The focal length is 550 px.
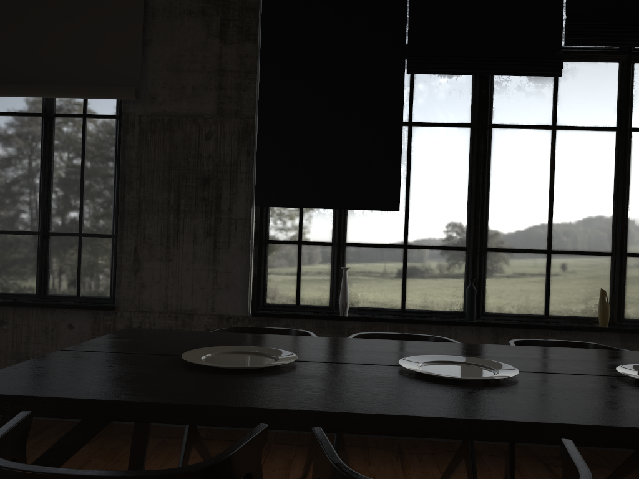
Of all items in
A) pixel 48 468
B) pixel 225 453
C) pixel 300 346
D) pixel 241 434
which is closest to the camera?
pixel 48 468

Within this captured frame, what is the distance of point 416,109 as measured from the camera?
4665mm

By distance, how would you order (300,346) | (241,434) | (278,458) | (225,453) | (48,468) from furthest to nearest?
1. (241,434)
2. (278,458)
3. (300,346)
4. (225,453)
5. (48,468)

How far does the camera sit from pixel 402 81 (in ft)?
15.0

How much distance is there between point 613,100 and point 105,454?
4857 mm

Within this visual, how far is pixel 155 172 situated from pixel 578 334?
3.74 metres

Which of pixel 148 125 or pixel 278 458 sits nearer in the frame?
pixel 278 458

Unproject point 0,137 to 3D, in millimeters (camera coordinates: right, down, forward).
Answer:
(-2795, -1052, 4854)

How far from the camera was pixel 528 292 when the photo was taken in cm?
462

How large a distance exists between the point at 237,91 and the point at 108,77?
1085mm

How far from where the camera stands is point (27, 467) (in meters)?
1.28

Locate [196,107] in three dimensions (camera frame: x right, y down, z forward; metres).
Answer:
(-1.04, -1.26, 4.66)

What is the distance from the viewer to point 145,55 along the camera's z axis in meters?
4.68

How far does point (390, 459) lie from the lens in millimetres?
4112

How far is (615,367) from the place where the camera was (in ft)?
8.95

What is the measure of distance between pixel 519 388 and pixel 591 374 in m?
0.57

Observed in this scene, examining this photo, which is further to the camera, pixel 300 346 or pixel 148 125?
pixel 148 125

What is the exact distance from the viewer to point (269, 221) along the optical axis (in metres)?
4.73

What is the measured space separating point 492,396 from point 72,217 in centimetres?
403

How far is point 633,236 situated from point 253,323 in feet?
10.6

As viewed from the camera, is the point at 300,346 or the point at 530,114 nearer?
the point at 300,346

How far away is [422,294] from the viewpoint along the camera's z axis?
184 inches

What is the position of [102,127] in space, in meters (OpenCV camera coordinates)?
(-1.88, -1.13, 4.80)
